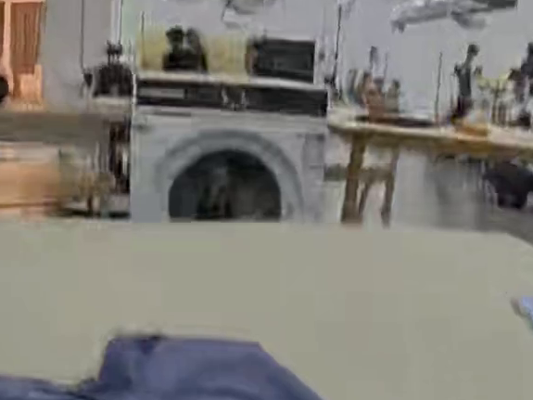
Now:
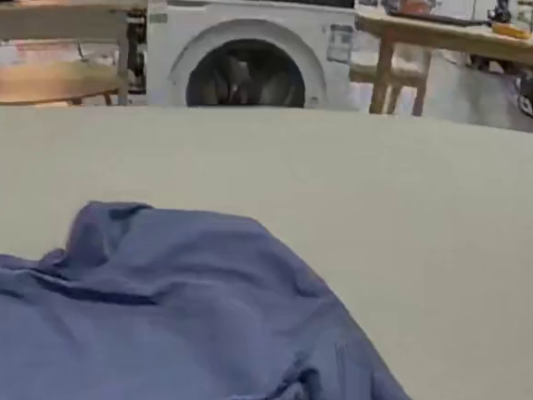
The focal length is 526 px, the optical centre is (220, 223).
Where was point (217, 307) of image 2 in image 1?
out of view
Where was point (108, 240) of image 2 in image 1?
[135, 369]
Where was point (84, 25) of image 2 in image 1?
[68, 130]
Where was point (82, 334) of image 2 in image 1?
out of view
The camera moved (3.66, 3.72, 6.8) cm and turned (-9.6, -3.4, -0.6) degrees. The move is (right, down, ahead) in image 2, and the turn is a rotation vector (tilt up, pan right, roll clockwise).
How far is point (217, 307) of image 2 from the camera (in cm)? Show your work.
Match in image 1: out of view, so can't triangulate
Depth by eye: about 37.1 cm
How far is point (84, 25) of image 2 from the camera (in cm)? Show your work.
Match in image 1: (68, 130)
Lens distortion: too large to triangulate
Depth by eye: about 154.0 cm
